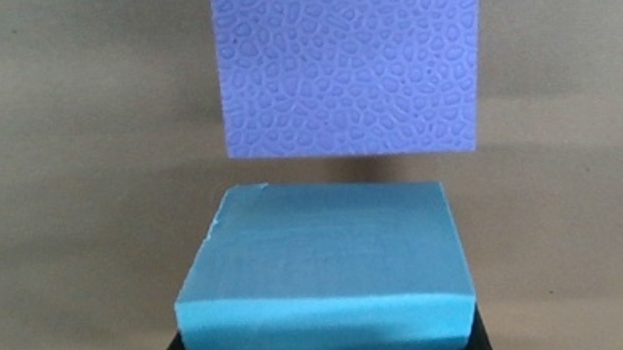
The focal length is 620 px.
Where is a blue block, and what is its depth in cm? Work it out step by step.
Pixel: (326, 304)
Edge pixels: (182, 334), (468, 334)
Apparent size = 468 - 182 = 286 px
True size ~ 5.9 cm
Distance from the camera = focal length * true size / apparent size = 620 * 5.9 / 286 = 12.8 cm
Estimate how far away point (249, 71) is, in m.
0.14
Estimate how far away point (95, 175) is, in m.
0.22
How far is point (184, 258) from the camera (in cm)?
22.7
